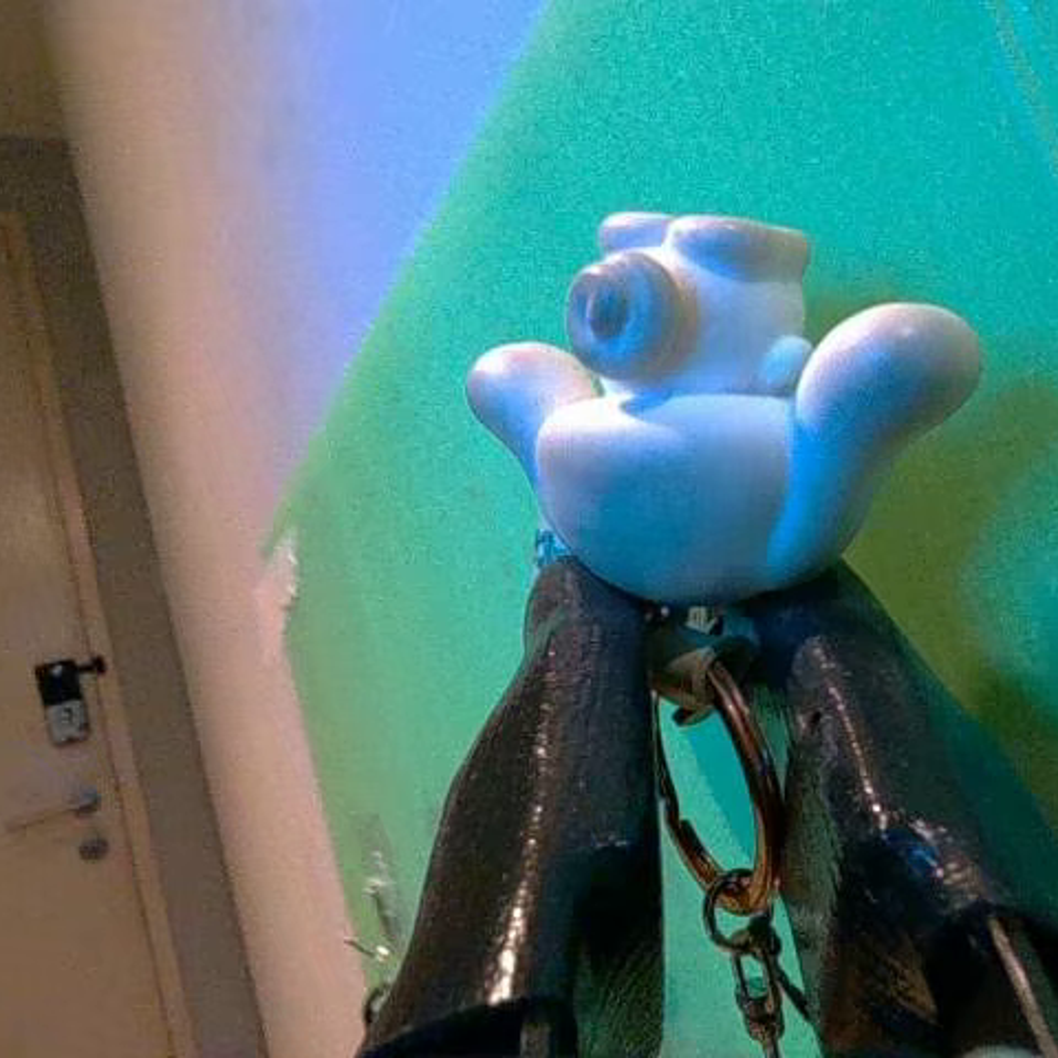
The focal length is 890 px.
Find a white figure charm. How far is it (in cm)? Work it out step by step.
Pixel: (706, 472)
Edge pixels: (574, 280), (863, 515)
Size in pixels = sqrt((863 - 574)^2 + (515 - 280)^2) = 372 px
Physical size: about 3.5 cm
Distance from the camera = focal length * physical size / size in pixels = 890 * 3.5 / 372 = 8.4 cm
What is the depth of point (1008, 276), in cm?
8.8
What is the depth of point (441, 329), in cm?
20.2
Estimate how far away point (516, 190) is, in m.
0.164
